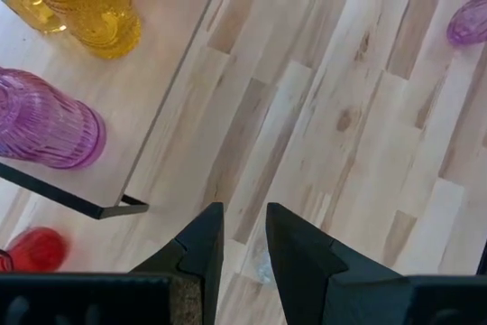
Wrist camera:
Is 40 cm more than the distance from the fingertips to the ribbed pink vase located at (28,125)? Reply YES or NO.
YES
Relative move from jaws to the red vase located at (36,252)? Use a full sentence.
Expressed in the hand's own frame, the displacement to the red vase located at (36,252) is 23.7 cm left, 16.5 cm down and 19.8 cm forward.
